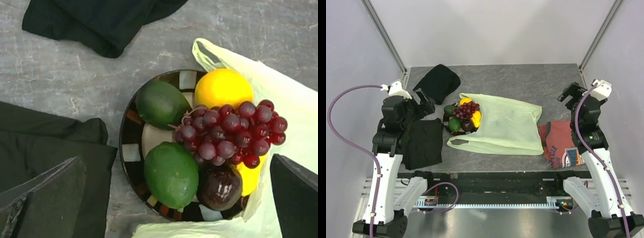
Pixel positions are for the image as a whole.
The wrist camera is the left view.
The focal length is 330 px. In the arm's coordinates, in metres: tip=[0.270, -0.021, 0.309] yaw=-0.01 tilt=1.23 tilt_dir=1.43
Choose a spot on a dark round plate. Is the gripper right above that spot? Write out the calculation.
Dark round plate: pixel (128, 138)
Where the gripper would land: (103, 206)
Offset right in the image: about 0.025 m
Offset up in the image: about 0.086 m
Image right, in the arm's axes = (cos(yaw), sin(yaw)) = (cos(-0.01), sin(-0.01)) = (1.000, -0.010)
Image up, in the arm's axes = (-sin(yaw), cos(yaw)) = (0.010, 1.000)
Move = offset right * image right + offset up * image up = 0.025 * (1.000, -0.010) + 0.086 * (0.010, 1.000) = (0.026, 0.086) m
Target = tip + move = (0.270, -0.021) + (0.026, 0.086) = (0.296, 0.065) m
Length of the move = sqrt(0.026^2 + 0.086^2) = 0.090 m
Lined up (within 0.02 m)? 0.090 >= 0.02, so no
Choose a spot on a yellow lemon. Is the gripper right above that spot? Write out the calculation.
Yellow lemon: pixel (223, 87)
Where the gripper would land: (103, 206)
Offset right in the image: about 0.134 m
Offset up in the image: about 0.148 m
Image right, in the arm's axes = (cos(yaw), sin(yaw)) = (cos(-0.01), sin(-0.01)) = (1.000, -0.010)
Image up, in the arm's axes = (-sin(yaw), cos(yaw)) = (0.010, 1.000)
Move = offset right * image right + offset up * image up = 0.134 * (1.000, -0.010) + 0.148 * (0.010, 1.000) = (0.135, 0.147) m
Target = tip + move = (0.270, -0.021) + (0.135, 0.147) = (0.405, 0.126) m
Length of the move = sqrt(0.135^2 + 0.147^2) = 0.200 m
Lined up (within 0.02 m)? 0.200 >= 0.02, so no
